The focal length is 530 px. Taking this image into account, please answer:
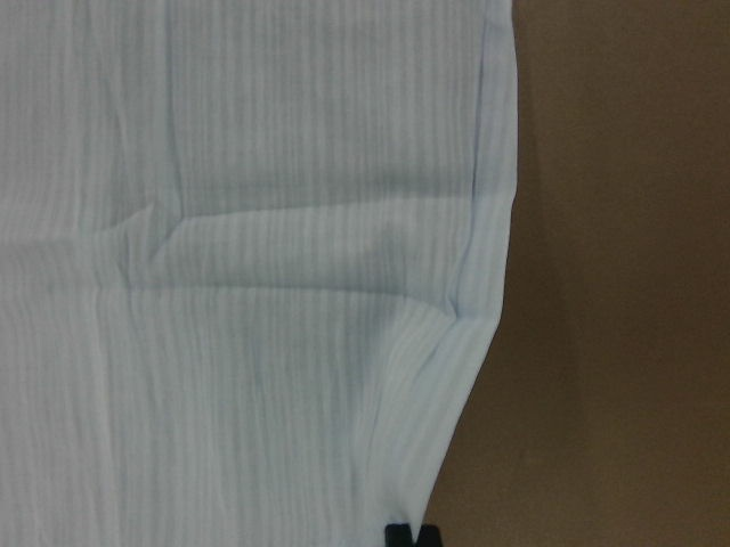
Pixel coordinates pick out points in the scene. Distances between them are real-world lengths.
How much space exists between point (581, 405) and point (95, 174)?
20.5 cm

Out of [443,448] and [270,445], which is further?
[270,445]

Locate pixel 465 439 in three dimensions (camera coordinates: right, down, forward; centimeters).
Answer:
(3.8, 6.4, 20.2)

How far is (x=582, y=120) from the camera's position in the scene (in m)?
0.20

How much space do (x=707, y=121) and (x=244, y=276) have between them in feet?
0.60

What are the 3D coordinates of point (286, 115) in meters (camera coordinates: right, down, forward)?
(-0.030, -0.059, 0.199)

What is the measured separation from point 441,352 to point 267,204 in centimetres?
8.6

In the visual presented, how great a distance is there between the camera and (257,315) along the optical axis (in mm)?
202

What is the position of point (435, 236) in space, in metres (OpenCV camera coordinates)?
(0.026, -0.013, 0.198)

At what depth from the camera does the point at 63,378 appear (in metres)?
0.21

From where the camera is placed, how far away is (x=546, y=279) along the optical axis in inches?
7.82

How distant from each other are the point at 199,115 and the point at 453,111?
0.10m

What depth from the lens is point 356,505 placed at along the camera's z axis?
0.20 meters

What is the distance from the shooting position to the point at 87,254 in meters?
0.20

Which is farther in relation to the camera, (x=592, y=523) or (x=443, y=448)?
(x=592, y=523)

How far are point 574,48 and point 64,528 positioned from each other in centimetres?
27.1

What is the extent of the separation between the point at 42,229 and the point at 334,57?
0.13 meters

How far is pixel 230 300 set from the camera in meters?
0.20

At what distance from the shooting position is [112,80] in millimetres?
200

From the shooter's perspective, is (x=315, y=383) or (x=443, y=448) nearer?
(x=443, y=448)

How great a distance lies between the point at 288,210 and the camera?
201 millimetres
